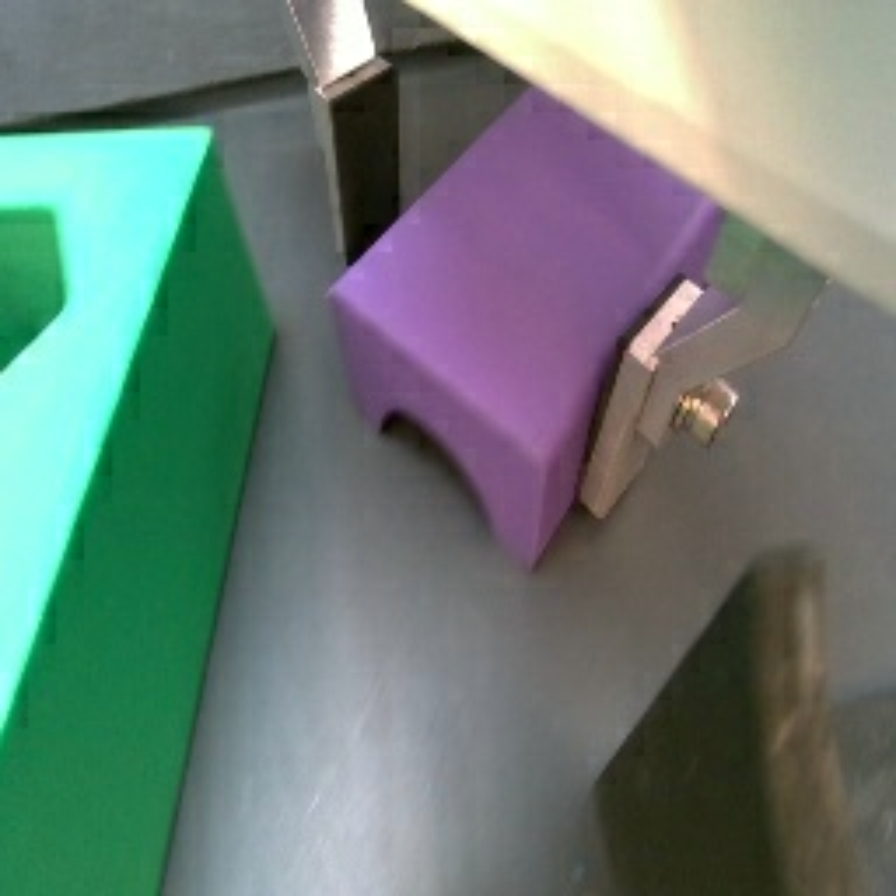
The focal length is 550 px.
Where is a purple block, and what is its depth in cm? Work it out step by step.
Pixel: (491, 316)
Endpoints: (389, 234), (610, 376)
Size in the image = sqrt((610 - 389)^2 + (376 - 234)^2) = 263 px
True size ≈ 5.8 cm
Distance from the camera = focal length * true size / size in the image = 550 * 5.8 / 263 = 12.1 cm
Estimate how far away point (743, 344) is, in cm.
9.4
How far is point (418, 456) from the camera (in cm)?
14.4
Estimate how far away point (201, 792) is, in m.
0.112
